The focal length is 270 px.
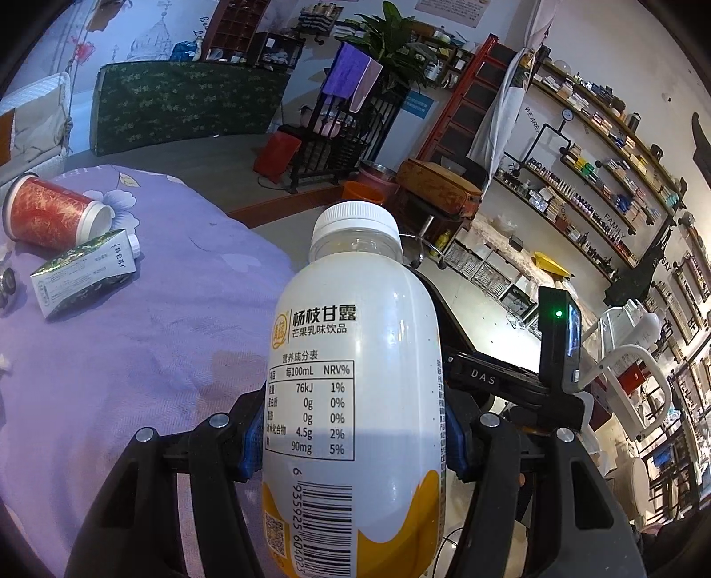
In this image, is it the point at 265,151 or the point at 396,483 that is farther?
the point at 265,151

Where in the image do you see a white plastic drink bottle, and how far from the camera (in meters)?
(356,383), 0.075 meters

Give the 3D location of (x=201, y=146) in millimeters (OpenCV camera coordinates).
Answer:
(-1265, -1246, 1714)

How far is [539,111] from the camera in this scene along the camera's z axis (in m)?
1.365

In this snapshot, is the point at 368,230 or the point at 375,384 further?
the point at 368,230

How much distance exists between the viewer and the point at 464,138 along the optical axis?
1.675 meters

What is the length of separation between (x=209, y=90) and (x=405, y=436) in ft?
8.757

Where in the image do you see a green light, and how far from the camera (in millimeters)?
[559, 313], 170 millimeters

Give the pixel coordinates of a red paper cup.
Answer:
(51, 214)

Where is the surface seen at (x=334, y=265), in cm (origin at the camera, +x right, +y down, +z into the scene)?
(-0.8, -1.2, 9.8)

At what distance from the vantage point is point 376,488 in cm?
6.1

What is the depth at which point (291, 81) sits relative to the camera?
2.179 m

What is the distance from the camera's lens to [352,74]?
45.80 inches

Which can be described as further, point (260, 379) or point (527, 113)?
point (527, 113)

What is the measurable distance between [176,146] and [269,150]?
0.905 meters

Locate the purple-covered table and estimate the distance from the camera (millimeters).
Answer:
(147, 338), 166 millimeters

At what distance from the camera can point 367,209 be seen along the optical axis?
0.417 ft

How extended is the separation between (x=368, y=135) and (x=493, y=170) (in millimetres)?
1118

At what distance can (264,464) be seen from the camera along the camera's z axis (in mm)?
75

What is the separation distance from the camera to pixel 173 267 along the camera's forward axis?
0.759 ft

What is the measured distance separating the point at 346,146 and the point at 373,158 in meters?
0.454

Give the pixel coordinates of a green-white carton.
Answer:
(85, 271)
